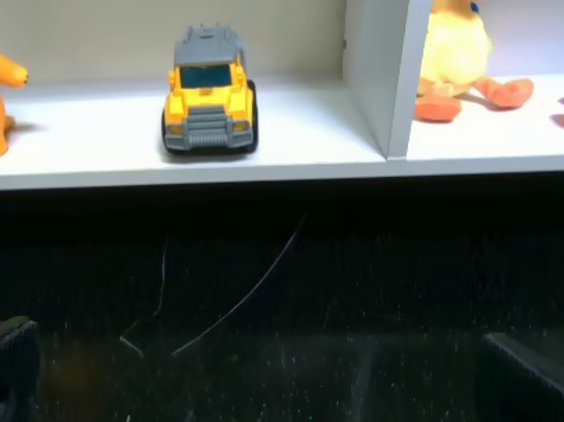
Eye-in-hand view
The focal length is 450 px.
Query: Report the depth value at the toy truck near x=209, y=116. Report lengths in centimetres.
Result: Somewhere near 27.4 cm.
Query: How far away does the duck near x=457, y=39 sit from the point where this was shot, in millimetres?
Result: The camera is 325 mm from the duck near x=457, y=39.
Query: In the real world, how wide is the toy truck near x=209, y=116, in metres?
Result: Somewhere near 0.056 m.
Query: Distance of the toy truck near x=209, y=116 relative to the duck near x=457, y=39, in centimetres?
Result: Close to 19.7 cm.
